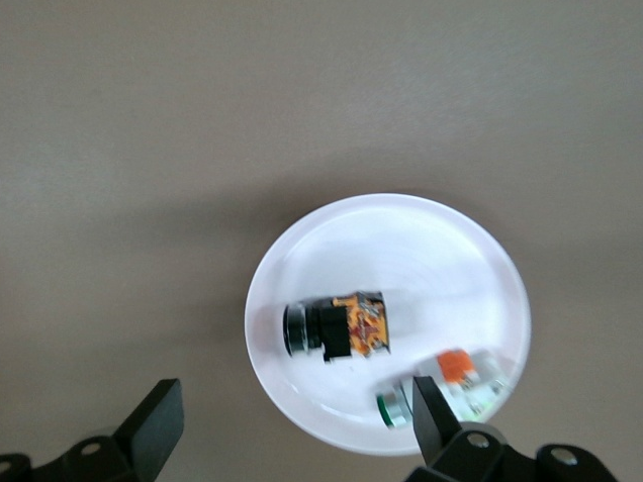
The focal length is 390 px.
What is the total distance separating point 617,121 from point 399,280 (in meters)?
0.16

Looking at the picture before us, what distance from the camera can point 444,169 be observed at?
24.9 cm

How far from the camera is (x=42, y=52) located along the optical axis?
25.7 centimetres

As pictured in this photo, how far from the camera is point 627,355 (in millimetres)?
263

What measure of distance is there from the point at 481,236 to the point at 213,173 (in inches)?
7.08

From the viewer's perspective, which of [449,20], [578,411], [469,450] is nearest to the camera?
[469,450]

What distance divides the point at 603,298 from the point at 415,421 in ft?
0.63

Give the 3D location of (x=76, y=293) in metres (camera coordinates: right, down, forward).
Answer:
(-0.184, 0.040, 0.293)

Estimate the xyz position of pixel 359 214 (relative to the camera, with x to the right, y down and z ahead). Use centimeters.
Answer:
(2.5, -1.7, 25.4)

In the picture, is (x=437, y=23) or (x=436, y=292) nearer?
(x=437, y=23)

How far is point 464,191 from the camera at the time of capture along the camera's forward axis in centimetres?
25.1

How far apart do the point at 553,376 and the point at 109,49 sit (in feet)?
1.22

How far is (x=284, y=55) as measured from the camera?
0.798 ft

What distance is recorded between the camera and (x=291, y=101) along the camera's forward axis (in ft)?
0.82

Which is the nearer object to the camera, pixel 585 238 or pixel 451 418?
pixel 451 418

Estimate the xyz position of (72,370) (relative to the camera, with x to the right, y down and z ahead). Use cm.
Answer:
(-19.7, 10.3, 30.7)

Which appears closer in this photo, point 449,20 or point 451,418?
point 451,418

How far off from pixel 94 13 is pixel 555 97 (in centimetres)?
29.3

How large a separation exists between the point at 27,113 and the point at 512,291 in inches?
13.65

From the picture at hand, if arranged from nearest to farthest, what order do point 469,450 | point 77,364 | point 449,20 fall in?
1. point 469,450
2. point 449,20
3. point 77,364

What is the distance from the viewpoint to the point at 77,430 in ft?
1.05

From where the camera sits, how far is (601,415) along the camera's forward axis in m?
0.27

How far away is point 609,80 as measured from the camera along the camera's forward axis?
0.23 m
